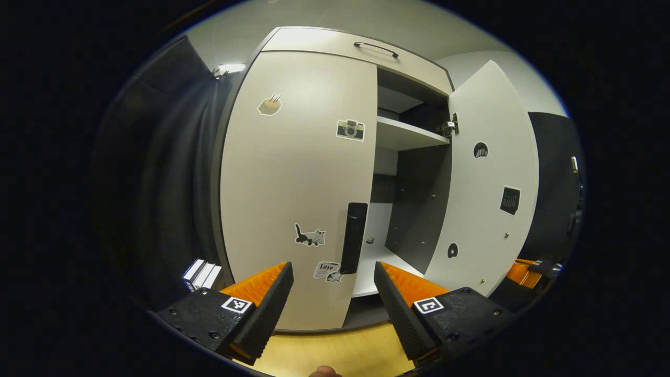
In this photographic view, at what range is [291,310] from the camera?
286 millimetres

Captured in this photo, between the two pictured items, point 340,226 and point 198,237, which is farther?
point 198,237

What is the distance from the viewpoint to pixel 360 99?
0.847ft

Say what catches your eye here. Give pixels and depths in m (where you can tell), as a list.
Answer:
- cabinet [359, 53]
- cat [310, 236]: 0.270 m

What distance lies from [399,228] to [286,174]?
48.6 centimetres

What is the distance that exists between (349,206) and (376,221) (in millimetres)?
418

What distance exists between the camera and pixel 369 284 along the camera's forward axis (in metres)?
0.37

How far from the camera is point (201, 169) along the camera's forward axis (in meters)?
0.67

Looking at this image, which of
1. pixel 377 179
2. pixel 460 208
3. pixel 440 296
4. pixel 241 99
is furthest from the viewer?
pixel 377 179

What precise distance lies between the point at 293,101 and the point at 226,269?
14.61 inches

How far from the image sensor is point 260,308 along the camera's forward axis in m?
0.07

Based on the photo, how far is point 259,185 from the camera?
24.1 cm

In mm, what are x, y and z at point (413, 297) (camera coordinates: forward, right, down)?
(77, 50, 77)

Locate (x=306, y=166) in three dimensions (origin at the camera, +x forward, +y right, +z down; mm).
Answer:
(254, -44, -43)

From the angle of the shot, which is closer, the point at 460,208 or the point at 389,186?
the point at 460,208

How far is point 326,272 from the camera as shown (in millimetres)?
287

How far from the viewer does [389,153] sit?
1.955ft

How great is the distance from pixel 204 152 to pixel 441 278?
114.0 centimetres
